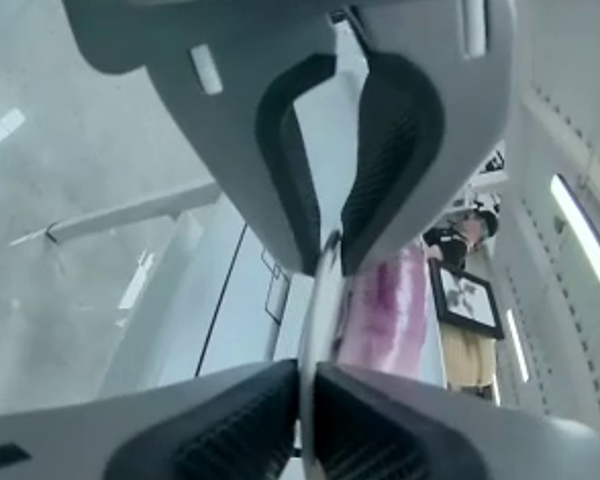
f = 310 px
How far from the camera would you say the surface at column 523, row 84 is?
It's about 111.9 in away.

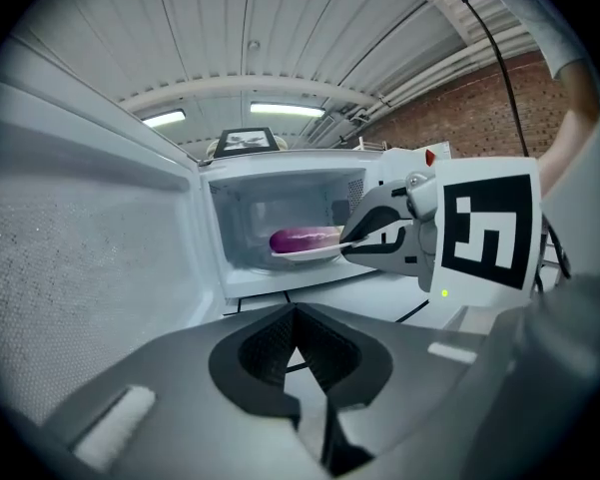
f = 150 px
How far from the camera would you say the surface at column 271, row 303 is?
It's about 10.2 in away.

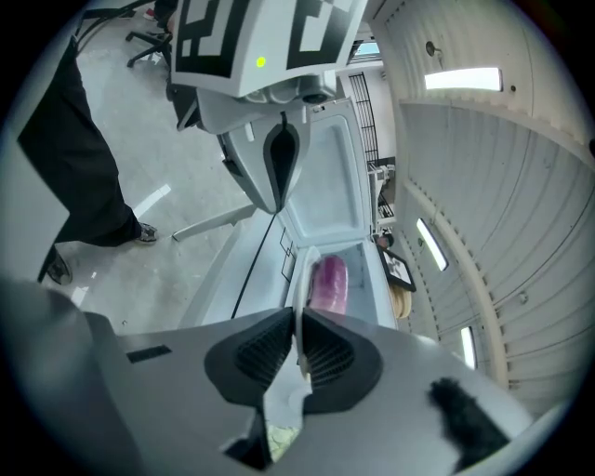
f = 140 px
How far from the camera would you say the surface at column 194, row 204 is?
It's about 34.1 in away.

